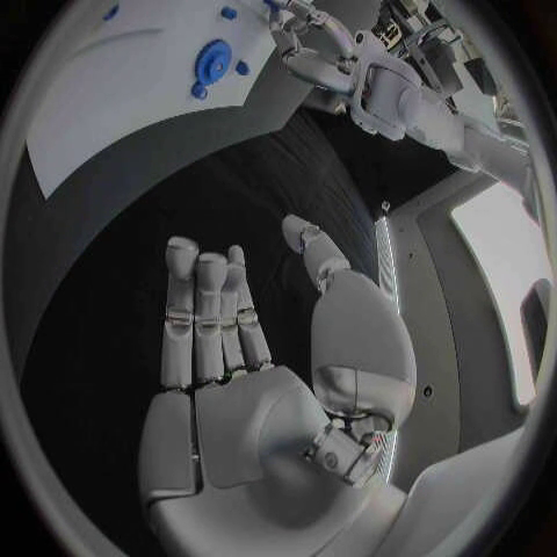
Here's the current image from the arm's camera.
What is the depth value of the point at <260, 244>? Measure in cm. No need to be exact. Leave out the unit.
87
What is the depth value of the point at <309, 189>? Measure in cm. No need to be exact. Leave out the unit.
130
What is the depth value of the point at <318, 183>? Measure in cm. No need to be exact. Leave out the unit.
144
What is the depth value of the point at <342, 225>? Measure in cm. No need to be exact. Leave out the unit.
161
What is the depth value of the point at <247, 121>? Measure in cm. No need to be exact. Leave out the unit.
36
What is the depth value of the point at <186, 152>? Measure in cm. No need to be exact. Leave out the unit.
26
